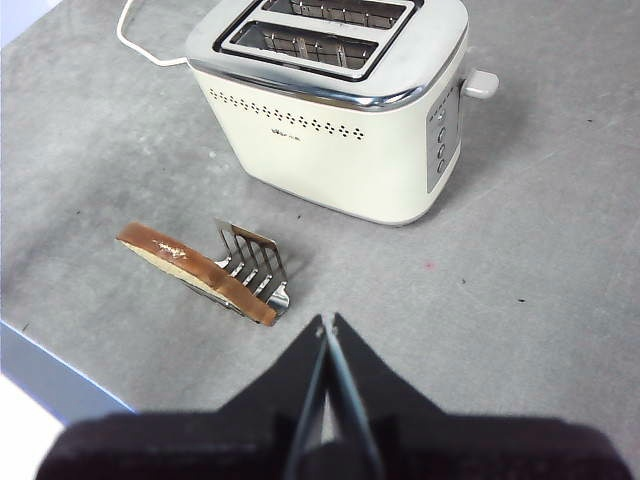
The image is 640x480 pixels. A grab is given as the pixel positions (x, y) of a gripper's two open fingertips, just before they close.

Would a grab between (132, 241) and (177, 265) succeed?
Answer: No

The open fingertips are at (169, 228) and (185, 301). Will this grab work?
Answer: Yes

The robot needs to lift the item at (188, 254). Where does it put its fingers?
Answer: [[167, 289], [192, 241]]

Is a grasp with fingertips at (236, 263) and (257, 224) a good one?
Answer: Yes

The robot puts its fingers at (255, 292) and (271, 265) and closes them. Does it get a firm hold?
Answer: No

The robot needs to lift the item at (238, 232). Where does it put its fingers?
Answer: [[242, 256], [256, 231]]

